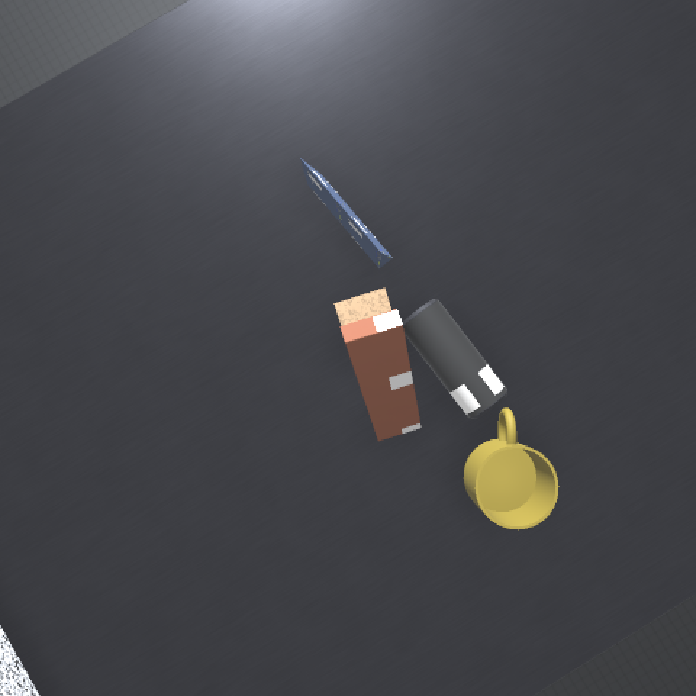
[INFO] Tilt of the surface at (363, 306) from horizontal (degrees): 0 degrees
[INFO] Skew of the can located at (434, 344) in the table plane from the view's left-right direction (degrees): 53 degrees
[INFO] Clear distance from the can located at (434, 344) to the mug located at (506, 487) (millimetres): 8 mm
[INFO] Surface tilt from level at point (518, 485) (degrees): 0 degrees
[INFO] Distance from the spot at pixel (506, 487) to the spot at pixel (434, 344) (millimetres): 188 mm
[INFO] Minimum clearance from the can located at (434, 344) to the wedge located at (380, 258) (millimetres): 67 mm
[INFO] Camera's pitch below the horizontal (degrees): 86 degrees
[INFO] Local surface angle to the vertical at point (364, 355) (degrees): 28 degrees
